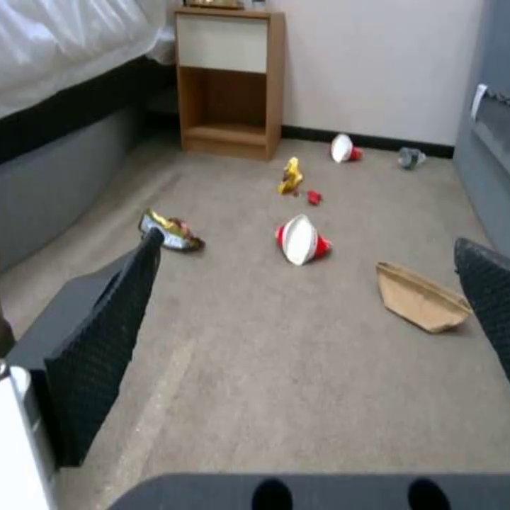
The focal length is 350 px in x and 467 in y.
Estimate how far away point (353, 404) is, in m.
0.583
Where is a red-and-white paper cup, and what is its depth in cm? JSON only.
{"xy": [301, 240], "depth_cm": 90.0}
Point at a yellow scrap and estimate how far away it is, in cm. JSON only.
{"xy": [290, 176], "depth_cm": 126.4}
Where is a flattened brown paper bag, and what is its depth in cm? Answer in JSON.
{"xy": [421, 297], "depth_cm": 75.2}
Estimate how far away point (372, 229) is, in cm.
105.8
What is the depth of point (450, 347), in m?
0.694
